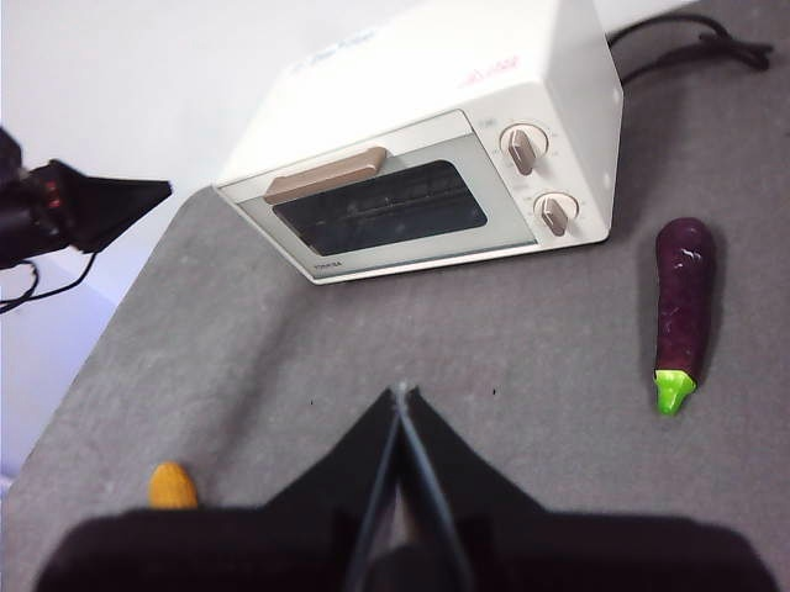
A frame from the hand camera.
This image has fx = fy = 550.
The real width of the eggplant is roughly 37 mm.
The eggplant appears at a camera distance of 435 mm.
